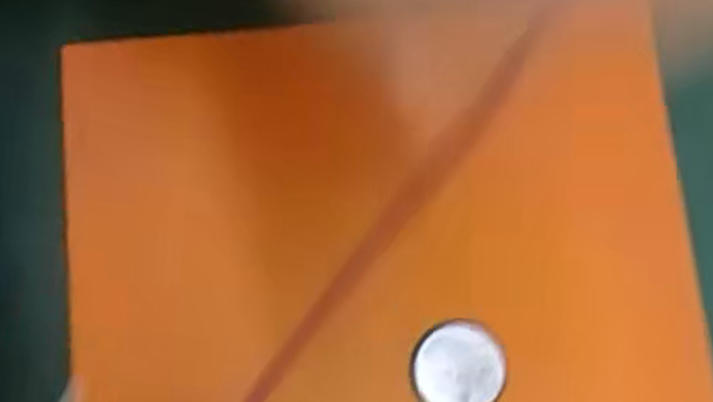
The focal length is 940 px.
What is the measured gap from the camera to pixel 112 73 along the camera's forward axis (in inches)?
12.58

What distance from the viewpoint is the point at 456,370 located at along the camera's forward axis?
0.29 meters

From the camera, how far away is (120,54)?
12.51 inches

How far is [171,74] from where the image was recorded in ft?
1.04

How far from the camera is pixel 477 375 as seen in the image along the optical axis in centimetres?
29.0

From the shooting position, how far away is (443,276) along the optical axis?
11.42 inches

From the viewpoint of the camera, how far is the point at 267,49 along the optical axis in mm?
312

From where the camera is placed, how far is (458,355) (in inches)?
11.41
